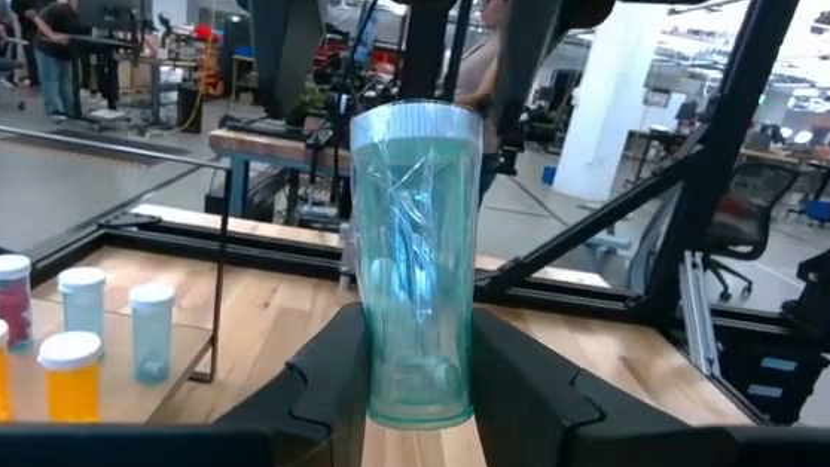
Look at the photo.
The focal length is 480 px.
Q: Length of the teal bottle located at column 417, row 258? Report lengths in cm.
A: 6.4 cm
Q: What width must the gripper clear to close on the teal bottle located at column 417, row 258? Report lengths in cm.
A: 2.4 cm
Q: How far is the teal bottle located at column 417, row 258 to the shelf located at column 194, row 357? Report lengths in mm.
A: 301 mm
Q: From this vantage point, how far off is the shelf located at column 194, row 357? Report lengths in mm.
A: 348 mm
